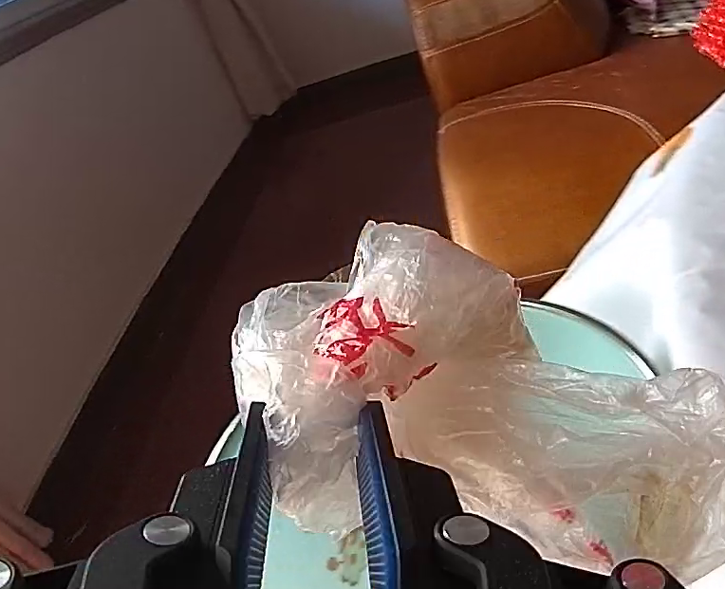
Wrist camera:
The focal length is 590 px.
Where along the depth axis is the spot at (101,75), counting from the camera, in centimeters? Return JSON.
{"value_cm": 154.0}
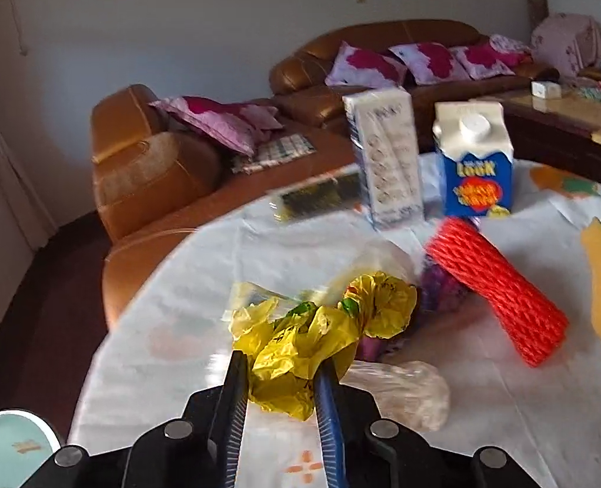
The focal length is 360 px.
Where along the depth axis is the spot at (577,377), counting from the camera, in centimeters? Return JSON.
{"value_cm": 16.7}
